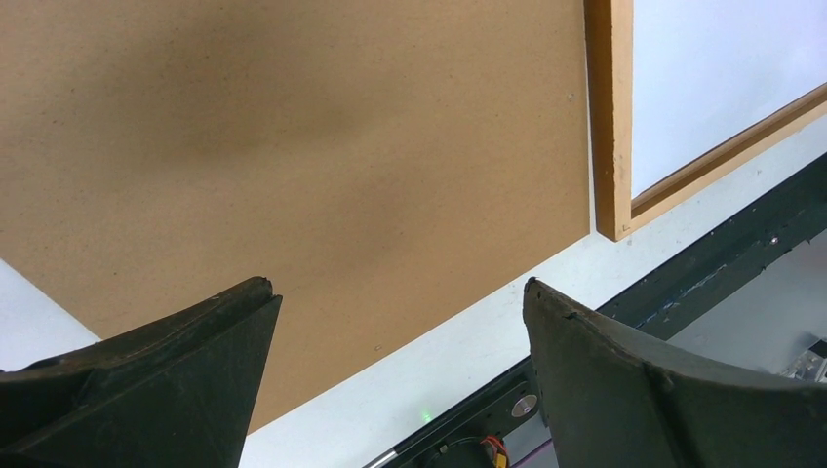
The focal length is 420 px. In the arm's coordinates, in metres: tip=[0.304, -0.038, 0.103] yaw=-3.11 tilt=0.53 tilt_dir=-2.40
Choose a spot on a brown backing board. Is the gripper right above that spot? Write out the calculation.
Brown backing board: at (326, 145)
Spot straight below the gripper: (331, 186)
Error right in the image ~ 0.000 m
Error up in the image ~ 0.023 m
Image right, in the arm's axes = (cos(yaw), sin(yaw)) = (cos(-3.11), sin(-3.11)) = (-1.000, -0.032)
Image up, in the arm's axes = (-sin(yaw), cos(yaw)) = (0.032, -1.000)
Move = error right * image right + error up * image up = 0.000 * (-1.000, -0.032) + 0.023 * (0.032, -1.000) = (0.001, -0.023) m
New position = tip + move = (0.304, -0.038) + (0.001, -0.023) = (0.305, -0.061) m
Length of the move = sqrt(0.001**2 + (-0.023)**2) = 0.023 m
Lined up (within 0.02 m)? 0.023 >= 0.02, so no
